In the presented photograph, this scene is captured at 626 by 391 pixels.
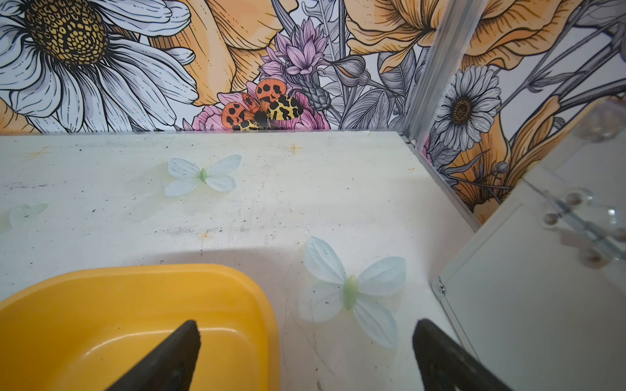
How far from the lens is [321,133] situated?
40.2 centimetres

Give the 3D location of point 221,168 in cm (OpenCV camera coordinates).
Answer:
(-12.4, -5.0, 31.8)

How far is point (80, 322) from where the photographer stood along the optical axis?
0.14 m

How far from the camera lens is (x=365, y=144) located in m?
0.38

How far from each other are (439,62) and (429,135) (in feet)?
0.39

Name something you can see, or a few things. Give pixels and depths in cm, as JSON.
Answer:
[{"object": "silver metal case", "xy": [542, 321], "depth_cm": 12.1}, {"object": "yellow tray", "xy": [101, 321], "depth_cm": 15.2}]

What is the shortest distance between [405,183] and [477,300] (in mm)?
181

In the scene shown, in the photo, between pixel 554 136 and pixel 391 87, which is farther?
pixel 391 87

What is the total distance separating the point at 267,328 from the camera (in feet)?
0.38

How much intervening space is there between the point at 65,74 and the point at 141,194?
0.26 m

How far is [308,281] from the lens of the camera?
207mm

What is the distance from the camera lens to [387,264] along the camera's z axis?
0.733ft

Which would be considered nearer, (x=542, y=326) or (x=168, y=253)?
(x=542, y=326)

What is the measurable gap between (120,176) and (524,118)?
1.727 ft

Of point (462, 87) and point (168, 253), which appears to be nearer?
point (168, 253)

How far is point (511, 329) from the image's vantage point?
5.43 inches

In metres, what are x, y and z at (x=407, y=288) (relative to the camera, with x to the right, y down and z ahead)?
(0.094, 0.073, 0.207)

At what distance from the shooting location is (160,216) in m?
0.25
